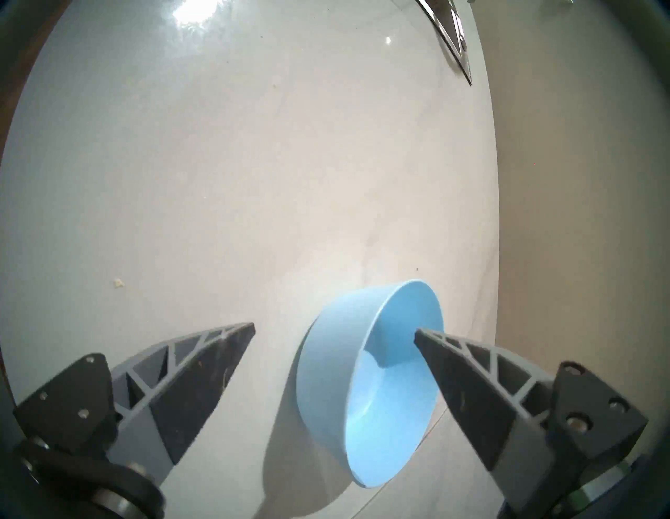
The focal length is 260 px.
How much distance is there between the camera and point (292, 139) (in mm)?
134

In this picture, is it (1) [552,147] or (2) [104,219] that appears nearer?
(2) [104,219]

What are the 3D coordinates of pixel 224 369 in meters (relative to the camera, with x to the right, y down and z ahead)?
(-0.040, 0.041, 0.089)

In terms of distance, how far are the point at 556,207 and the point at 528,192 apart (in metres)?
0.105

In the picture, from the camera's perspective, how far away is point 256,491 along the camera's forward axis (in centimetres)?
11.8

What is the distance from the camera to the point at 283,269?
0.131 m

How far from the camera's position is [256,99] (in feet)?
0.381

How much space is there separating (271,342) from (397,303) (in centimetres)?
9.3

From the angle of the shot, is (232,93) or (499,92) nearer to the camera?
(232,93)

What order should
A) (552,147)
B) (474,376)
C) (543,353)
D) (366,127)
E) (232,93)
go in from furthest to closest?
1. (543,353)
2. (552,147)
3. (366,127)
4. (232,93)
5. (474,376)

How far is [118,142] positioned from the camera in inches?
2.94

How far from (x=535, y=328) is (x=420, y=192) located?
34.09 inches

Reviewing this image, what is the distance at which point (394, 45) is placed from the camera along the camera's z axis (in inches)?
8.81

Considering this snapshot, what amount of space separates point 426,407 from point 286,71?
0.234 meters

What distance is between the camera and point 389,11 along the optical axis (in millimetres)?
217

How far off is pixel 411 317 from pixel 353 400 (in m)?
0.072

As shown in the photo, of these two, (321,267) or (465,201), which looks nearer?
(321,267)

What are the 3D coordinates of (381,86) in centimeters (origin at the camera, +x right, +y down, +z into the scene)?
(4.1, -14.6, 20.3)

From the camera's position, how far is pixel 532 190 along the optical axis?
2.520 ft

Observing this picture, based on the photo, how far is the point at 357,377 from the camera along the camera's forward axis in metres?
0.177

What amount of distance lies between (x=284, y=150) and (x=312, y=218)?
0.129 ft

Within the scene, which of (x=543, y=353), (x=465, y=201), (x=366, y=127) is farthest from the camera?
(x=543, y=353)

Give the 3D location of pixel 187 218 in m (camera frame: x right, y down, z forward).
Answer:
(-0.057, -0.016, 0.096)
